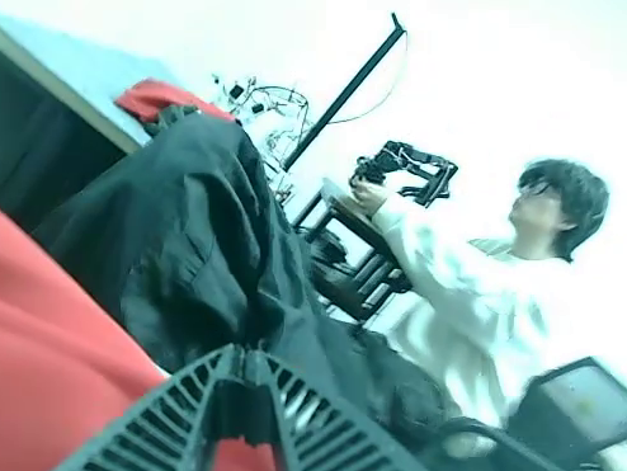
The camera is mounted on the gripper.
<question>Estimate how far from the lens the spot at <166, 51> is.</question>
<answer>1.52 meters</answer>
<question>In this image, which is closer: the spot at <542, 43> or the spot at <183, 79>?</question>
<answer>The spot at <183, 79></answer>
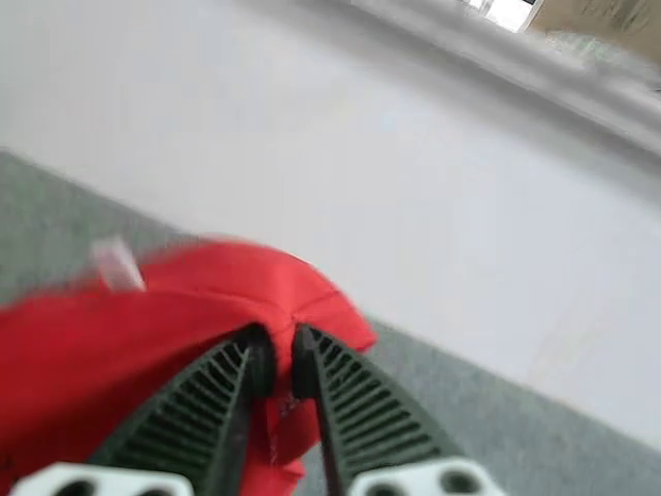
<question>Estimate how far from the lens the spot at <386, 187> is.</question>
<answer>0.38 meters</answer>
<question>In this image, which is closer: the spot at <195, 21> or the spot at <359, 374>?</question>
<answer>The spot at <359, 374></answer>
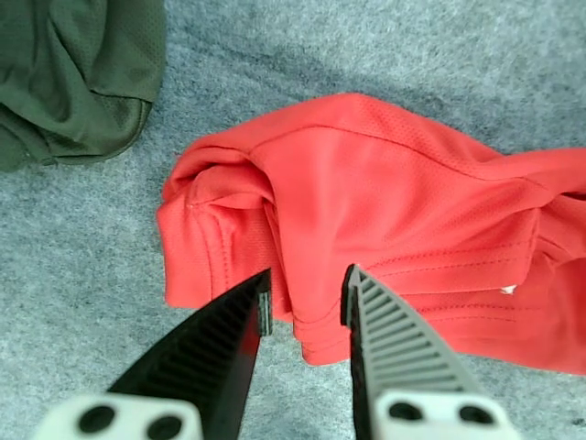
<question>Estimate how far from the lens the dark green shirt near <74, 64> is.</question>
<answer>0.14 meters</answer>
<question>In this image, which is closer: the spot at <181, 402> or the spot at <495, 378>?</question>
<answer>The spot at <181, 402></answer>
